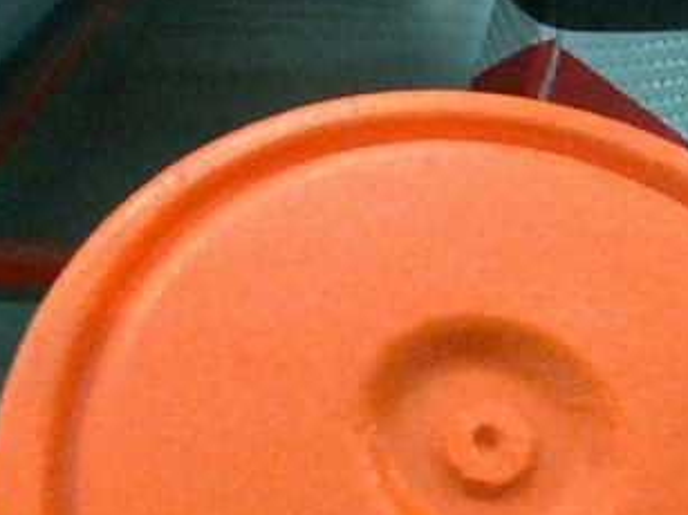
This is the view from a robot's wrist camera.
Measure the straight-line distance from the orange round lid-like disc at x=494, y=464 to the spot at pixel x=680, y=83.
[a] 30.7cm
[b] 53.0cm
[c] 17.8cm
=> b
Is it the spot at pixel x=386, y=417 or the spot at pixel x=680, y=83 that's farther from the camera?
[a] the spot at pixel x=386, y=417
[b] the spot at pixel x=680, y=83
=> b
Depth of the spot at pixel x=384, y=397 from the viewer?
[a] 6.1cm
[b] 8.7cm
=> b
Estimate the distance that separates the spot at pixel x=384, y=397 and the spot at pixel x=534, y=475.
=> 1.7cm
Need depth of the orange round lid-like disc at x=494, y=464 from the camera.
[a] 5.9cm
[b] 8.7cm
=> b
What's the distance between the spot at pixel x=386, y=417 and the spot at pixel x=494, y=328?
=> 1.4cm
